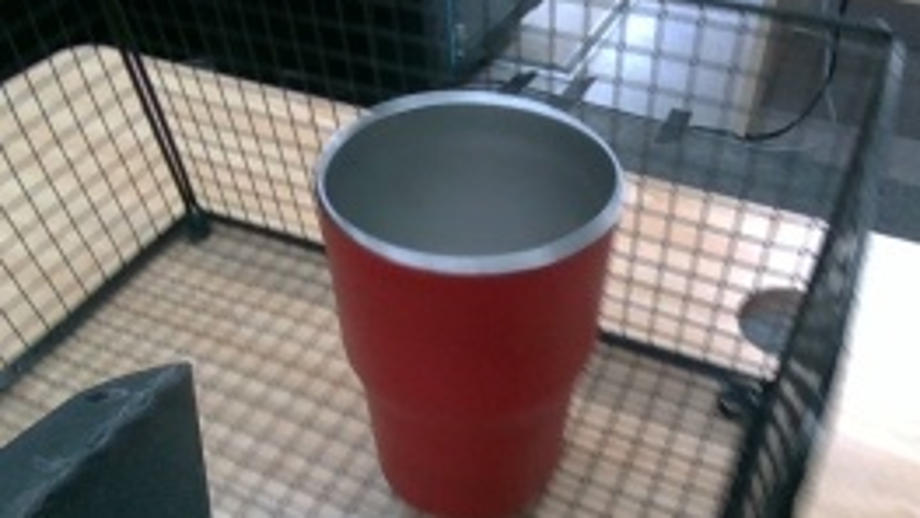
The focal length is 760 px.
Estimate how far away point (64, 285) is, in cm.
39.1
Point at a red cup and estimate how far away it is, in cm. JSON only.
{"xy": [470, 180], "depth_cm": 25.7}
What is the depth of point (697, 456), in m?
0.31
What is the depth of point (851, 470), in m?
0.31
